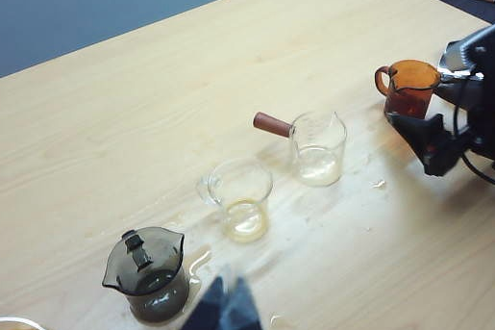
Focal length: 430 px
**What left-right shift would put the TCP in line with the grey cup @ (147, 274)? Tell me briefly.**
Probably 103 millimeters left.

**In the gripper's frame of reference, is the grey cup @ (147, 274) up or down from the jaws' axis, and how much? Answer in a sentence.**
The gripper should go 233 millimeters down.

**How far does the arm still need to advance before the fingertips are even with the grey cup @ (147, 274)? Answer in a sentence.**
The grey cup @ (147, 274) is 212 millimeters ahead.

